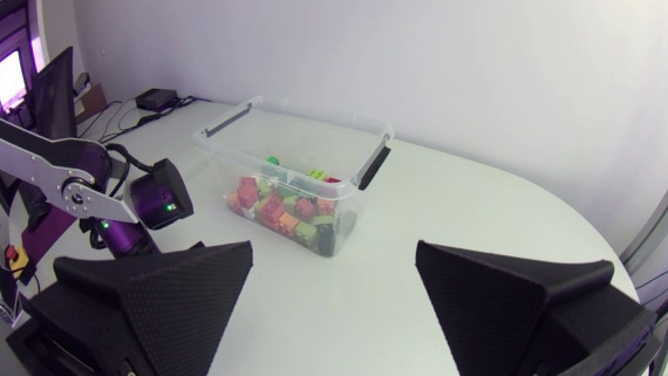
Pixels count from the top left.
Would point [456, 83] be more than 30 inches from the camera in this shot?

No.

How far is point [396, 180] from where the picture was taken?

~22.5 inches.

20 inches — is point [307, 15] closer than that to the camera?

No.

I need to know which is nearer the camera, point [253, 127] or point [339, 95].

Point [253, 127].

